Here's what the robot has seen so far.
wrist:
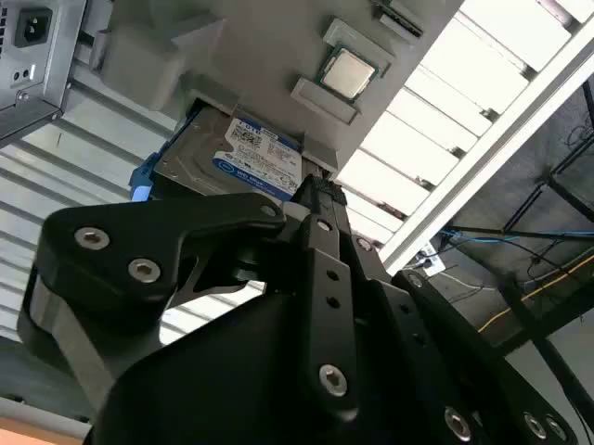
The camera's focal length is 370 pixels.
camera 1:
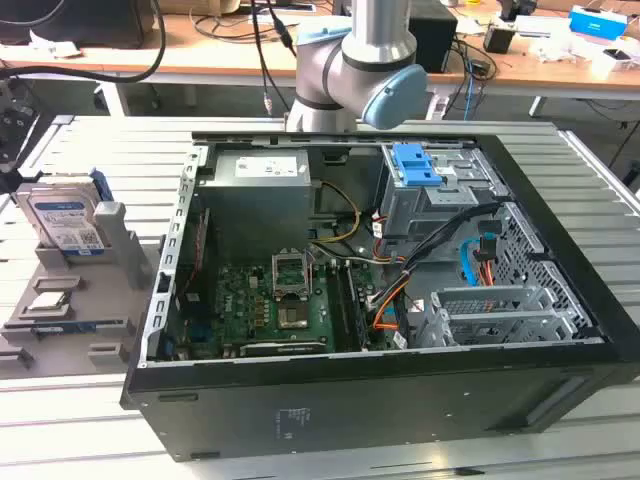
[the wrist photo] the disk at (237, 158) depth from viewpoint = 0.229 meters
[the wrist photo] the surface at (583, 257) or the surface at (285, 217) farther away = the surface at (583, 257)
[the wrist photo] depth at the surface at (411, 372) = 0.071 meters
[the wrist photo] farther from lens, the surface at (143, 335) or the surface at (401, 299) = the surface at (401, 299)
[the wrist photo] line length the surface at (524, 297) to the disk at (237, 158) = 1.650 meters
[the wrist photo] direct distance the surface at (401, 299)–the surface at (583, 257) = 1.688 meters
